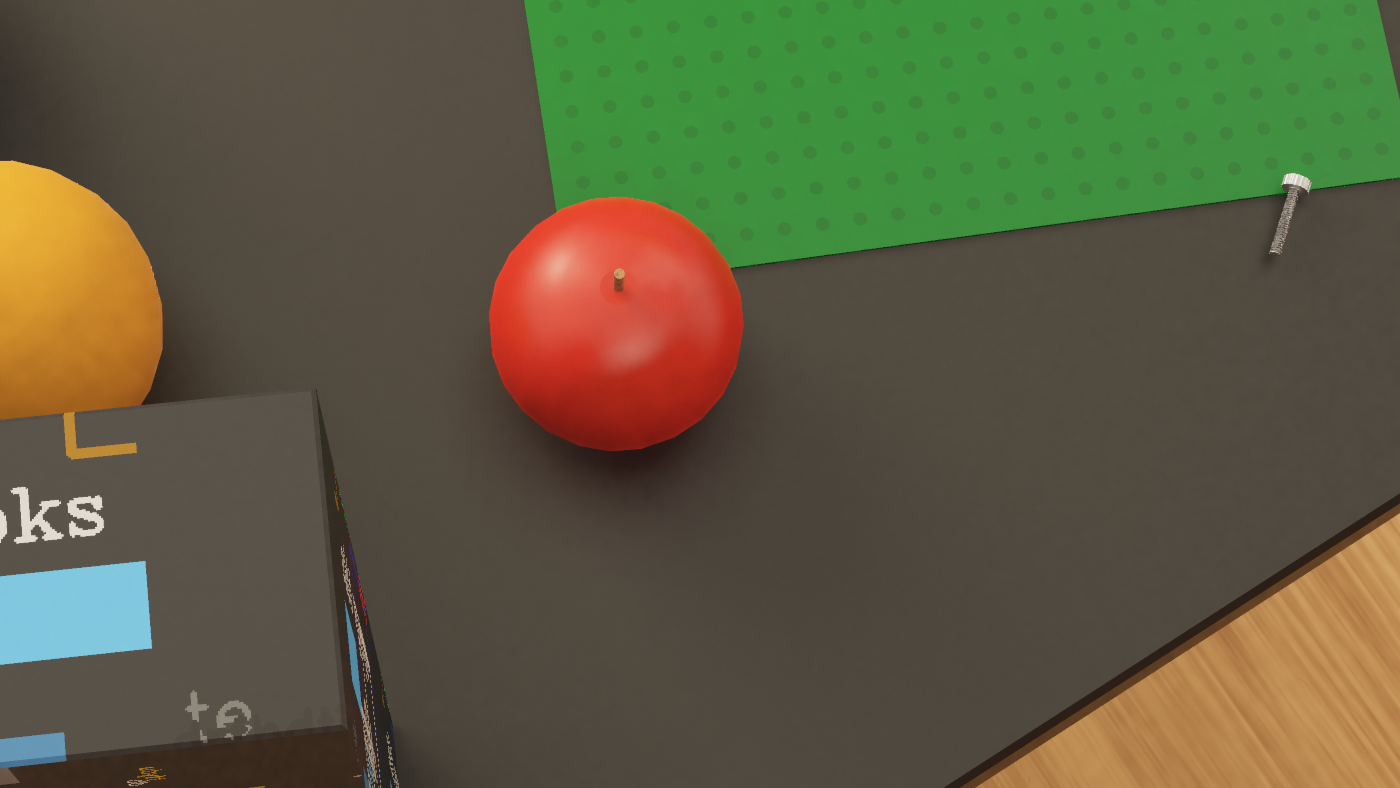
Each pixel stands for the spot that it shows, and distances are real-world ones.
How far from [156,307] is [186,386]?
4.3 centimetres

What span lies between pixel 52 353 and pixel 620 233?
0.14 meters

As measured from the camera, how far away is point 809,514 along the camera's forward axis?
2.766ft

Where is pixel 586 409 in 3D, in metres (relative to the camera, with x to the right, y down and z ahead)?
(-0.027, 0.004, 0.803)

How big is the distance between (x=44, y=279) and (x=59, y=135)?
0.308 ft

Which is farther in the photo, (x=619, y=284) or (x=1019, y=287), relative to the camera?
(x=1019, y=287)

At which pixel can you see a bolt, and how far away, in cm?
[1293,190], 86.7 cm

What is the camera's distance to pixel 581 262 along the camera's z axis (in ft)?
2.62

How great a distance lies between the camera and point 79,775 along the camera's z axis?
1.791 feet

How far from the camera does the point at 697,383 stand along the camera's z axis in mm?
806

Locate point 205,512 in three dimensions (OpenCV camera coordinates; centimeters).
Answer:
(-7.9, 1.9, 54.5)

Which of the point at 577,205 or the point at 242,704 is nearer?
the point at 242,704

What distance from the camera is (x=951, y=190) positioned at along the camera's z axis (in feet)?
2.85

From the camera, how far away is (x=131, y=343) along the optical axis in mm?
794

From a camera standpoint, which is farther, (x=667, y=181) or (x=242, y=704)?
(x=667, y=181)

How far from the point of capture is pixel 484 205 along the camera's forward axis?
33.96 inches

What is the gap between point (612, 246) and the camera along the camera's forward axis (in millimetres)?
801
